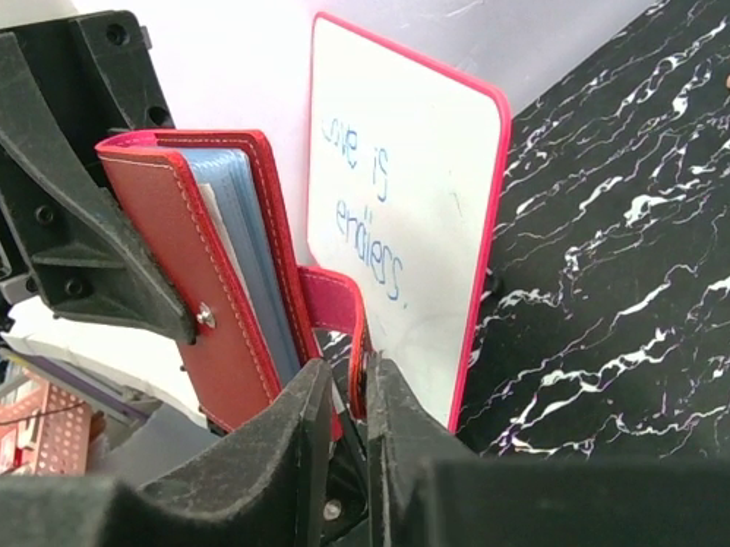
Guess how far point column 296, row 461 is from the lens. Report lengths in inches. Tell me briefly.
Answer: Point column 296, row 461 is at a depth of 3.7 in.
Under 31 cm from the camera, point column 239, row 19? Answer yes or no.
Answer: no
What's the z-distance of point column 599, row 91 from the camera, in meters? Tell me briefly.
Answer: From the viewpoint of this photo, point column 599, row 91 is 0.745 m away.
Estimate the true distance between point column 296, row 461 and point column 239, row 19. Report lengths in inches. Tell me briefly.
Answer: As the crow flies, point column 296, row 461 to point column 239, row 19 is 27.2 in.
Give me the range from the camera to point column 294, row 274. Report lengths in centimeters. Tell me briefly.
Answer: From the viewpoint of this photo, point column 294, row 274 is 18.0 cm away.
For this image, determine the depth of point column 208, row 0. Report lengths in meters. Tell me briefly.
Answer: In this image, the depth of point column 208, row 0 is roughly 0.682 m.
